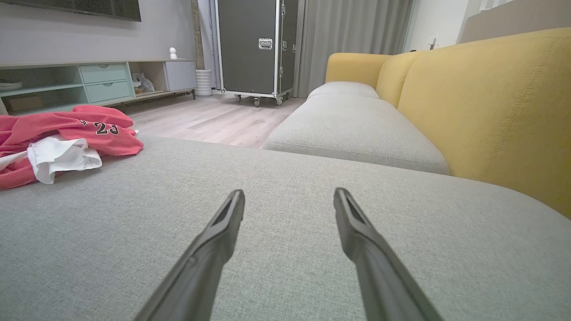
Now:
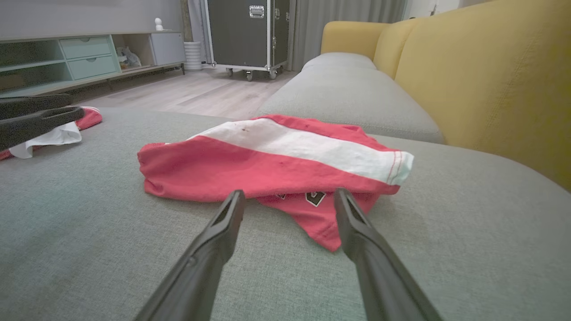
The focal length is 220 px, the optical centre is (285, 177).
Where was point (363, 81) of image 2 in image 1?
[368, 111]
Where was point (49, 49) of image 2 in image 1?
[69, 74]
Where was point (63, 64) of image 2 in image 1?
[81, 88]
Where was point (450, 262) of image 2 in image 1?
[465, 301]
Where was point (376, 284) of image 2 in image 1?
on the gripper
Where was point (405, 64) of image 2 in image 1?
[407, 94]
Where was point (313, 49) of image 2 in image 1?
[318, 78]
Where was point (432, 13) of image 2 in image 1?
[431, 46]
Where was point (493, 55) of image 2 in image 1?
[494, 90]
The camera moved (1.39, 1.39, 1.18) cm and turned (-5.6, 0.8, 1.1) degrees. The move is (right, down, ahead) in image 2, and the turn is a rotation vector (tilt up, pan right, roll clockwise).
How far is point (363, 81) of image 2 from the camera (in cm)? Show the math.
In image 1: (368, 111)
Lens distortion: small
Without the rotation = (368, 111) rotated by (5.6, -0.8, -1.1) degrees = (366, 86)
Shift in y = 86 − 81 = 5 px, too small to triangulate
Depth by eye ≈ 94.6 cm
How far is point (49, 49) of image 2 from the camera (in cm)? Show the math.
In image 1: (69, 74)
Lens distortion: too large to triangulate
Depth by eye ≈ 151.0 cm
